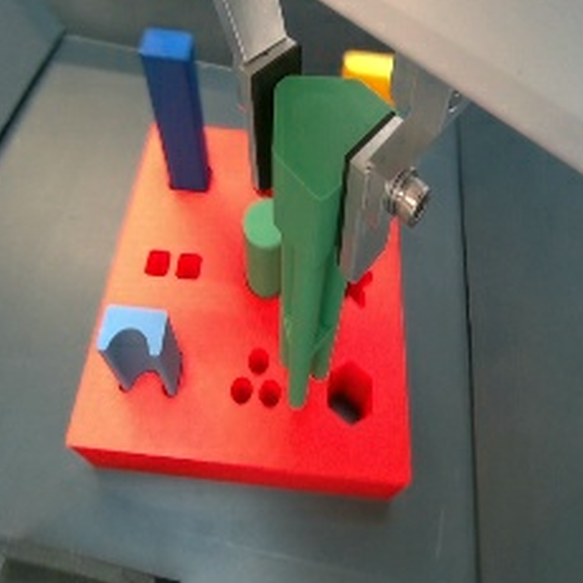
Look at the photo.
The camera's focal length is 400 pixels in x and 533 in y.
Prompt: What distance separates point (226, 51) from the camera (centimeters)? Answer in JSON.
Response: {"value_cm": 47.2}

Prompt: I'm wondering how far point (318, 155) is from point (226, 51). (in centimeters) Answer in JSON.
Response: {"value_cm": 40.2}

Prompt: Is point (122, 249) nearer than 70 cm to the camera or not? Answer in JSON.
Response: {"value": true}

